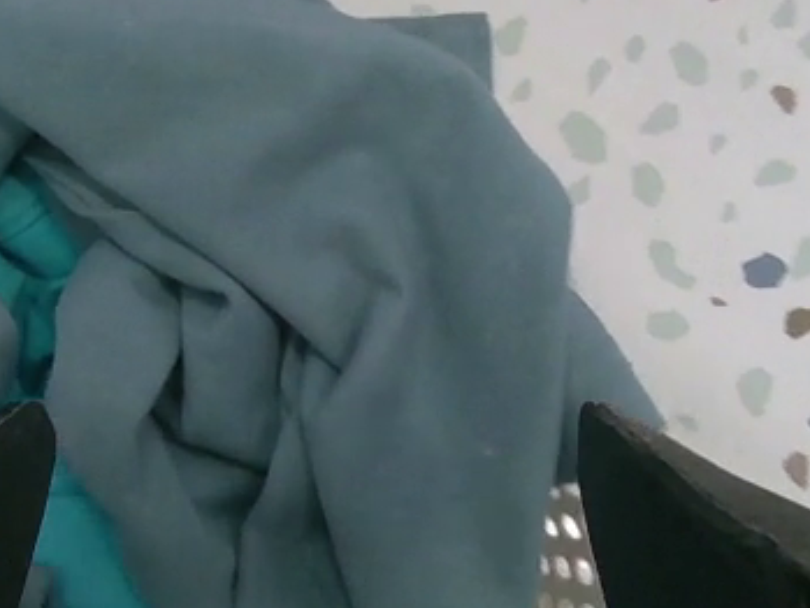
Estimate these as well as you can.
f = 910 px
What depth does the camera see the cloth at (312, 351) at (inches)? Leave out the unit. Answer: 7.7
